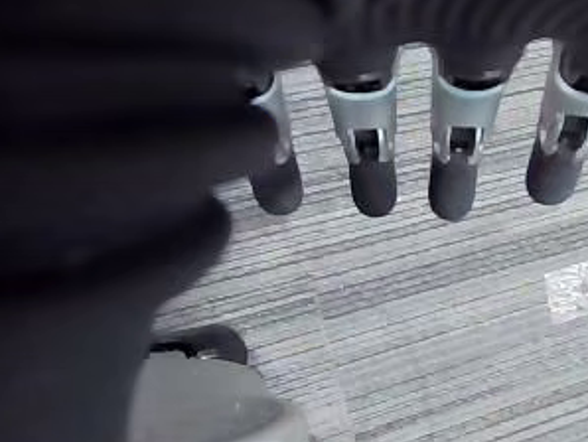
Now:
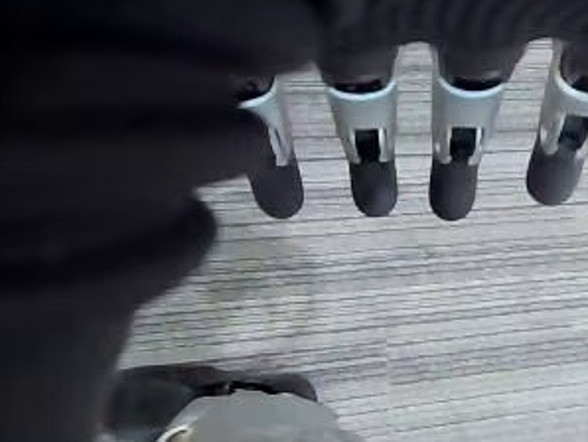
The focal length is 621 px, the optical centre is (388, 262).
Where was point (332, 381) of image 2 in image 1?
[259, 326]
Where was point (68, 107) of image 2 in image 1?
on the gripper
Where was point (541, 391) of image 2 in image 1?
[481, 301]
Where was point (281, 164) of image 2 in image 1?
on the gripper
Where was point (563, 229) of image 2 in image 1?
hidden
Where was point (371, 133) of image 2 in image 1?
on the gripper
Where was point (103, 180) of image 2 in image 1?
on the gripper
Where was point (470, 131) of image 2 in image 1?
on the gripper
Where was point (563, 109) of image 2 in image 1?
on the gripper
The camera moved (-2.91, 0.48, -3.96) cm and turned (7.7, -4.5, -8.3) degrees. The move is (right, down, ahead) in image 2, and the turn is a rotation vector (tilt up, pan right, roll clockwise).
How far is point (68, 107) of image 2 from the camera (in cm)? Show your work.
In image 1: it moves with the camera, so can't triangulate
Depth ≈ 5.5 cm
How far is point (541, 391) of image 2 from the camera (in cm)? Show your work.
In image 1: (481, 301)
Lens distortion: small
Corrected for the turn = (481, 301) rotated by (-7.7, 4.5, 8.3) degrees = (521, 404)
Disparity in x = 521 - 541 = -20 px
Pixels from centre = 521 - 388 = 133 px
Depth = (focal length * move right - pixels from centre * move ahead) / disparity = (621 * (-2.91) - 133 * (-3.96)) / (-20) = (-1807.11 - (-526.68)) / (-20) = -1280.43 / (-20) = 64.0 cm
